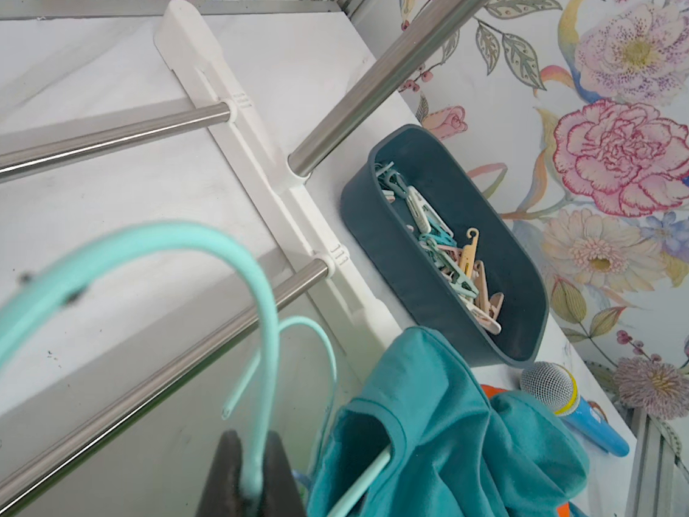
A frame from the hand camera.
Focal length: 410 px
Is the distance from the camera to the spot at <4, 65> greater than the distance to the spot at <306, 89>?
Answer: no
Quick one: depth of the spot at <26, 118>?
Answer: About 25.5 cm.
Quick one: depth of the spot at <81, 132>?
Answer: Looks like 28.0 cm.
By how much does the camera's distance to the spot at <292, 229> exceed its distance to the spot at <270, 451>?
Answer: About 26.6 cm.
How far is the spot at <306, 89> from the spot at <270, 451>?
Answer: approx 47.3 cm
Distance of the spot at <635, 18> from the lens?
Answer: About 55.3 cm from the camera.
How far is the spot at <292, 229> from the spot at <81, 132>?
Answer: Close to 18.7 cm.
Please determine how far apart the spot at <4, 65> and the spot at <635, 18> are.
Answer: Best guess: 67.5 cm.
